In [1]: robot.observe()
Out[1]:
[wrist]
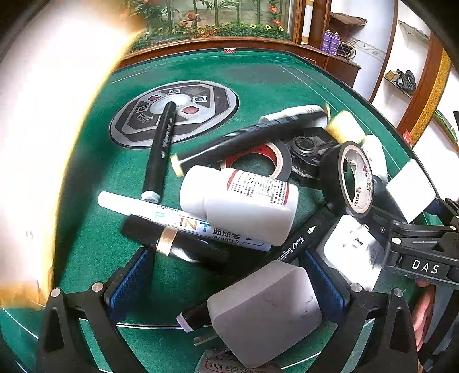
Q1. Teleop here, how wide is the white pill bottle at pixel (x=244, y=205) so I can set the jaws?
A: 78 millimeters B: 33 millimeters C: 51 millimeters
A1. B

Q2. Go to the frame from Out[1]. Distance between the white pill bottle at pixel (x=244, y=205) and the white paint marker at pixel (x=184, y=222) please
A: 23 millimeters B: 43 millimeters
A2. B

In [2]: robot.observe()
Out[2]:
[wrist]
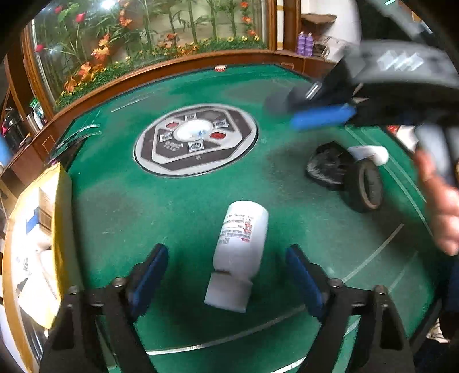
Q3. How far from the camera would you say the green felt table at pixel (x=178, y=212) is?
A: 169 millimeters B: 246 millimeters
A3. A

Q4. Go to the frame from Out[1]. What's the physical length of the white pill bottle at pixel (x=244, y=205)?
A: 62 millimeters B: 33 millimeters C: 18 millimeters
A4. A

